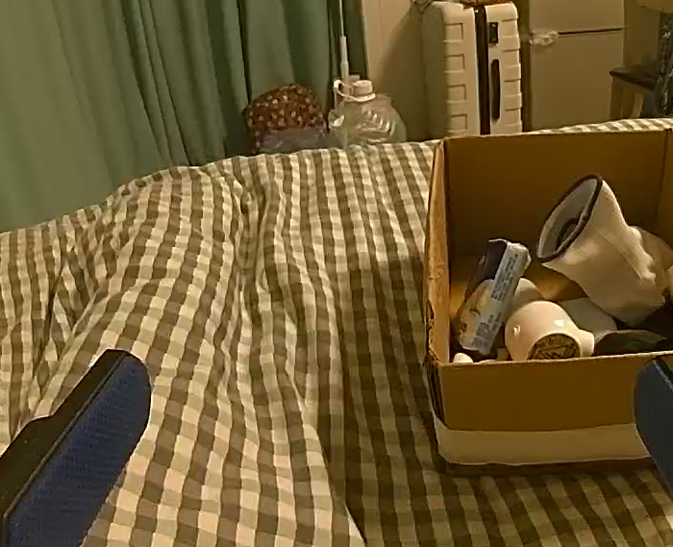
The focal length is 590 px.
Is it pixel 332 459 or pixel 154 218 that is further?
pixel 154 218

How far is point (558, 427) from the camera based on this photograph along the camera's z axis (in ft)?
0.925

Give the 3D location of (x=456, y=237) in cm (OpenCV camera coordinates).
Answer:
(9.6, -2.8, 46.9)

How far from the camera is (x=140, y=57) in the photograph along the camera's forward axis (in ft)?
6.957

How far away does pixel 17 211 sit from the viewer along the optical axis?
1.159 m

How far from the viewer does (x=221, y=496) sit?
0.269m

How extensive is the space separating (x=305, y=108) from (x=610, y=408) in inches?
84.90

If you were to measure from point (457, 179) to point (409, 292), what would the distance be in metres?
0.094

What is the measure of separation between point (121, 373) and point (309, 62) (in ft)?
7.880

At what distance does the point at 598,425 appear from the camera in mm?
277

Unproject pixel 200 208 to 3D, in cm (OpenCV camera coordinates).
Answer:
(-11.2, -5.2, 47.6)

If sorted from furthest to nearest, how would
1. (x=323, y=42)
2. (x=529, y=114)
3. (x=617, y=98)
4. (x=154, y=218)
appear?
(x=323, y=42)
(x=529, y=114)
(x=617, y=98)
(x=154, y=218)

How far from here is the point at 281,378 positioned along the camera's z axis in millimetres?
366

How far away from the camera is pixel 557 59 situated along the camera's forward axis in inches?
74.66

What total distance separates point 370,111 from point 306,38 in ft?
2.493

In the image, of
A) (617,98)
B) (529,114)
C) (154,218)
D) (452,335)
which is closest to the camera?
(452,335)

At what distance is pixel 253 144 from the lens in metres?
2.353

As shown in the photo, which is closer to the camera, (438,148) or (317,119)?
(438,148)

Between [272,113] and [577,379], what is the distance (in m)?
2.137

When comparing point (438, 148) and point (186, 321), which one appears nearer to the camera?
point (186, 321)

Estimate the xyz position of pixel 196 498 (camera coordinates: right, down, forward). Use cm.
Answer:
(-6.7, 10.7, 26.2)

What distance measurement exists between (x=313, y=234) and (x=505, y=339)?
0.209 meters

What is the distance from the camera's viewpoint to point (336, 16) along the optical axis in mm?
2230
